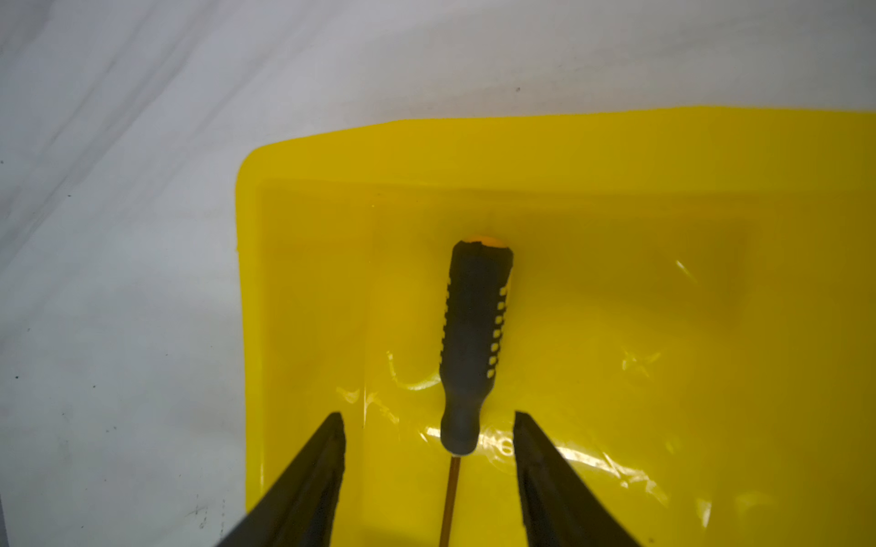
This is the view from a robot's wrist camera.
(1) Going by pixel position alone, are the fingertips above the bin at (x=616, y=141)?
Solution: no
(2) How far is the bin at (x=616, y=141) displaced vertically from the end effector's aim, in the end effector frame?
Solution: 3.2 in up
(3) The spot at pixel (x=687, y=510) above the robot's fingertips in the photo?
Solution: no
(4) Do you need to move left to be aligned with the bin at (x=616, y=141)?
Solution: no
